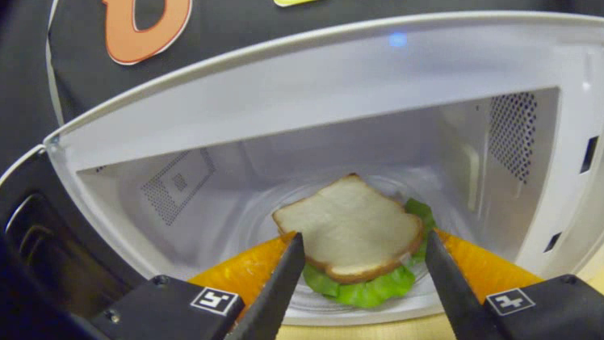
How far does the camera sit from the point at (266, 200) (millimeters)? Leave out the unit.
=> 349
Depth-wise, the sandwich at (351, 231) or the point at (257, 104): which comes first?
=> point at (257, 104)
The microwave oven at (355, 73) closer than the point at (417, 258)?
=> yes
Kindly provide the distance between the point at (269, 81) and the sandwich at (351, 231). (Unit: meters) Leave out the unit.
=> 0.173
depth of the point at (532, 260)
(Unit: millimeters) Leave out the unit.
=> 119
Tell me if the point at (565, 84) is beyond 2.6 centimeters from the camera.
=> yes
